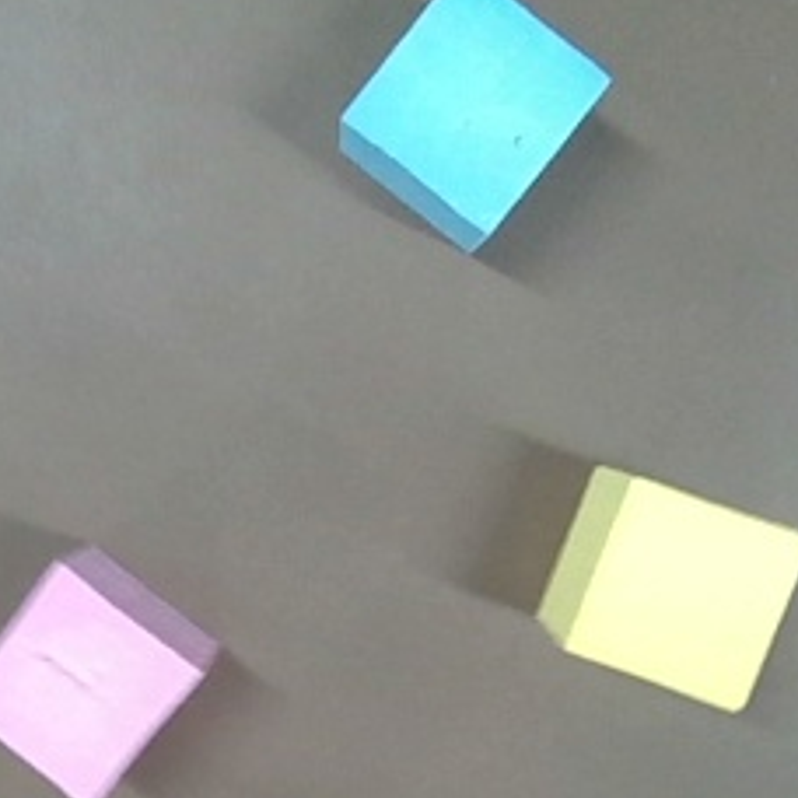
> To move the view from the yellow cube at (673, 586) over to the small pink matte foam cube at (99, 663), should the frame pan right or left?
left
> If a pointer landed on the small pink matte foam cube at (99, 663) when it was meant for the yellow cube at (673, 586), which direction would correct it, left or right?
right
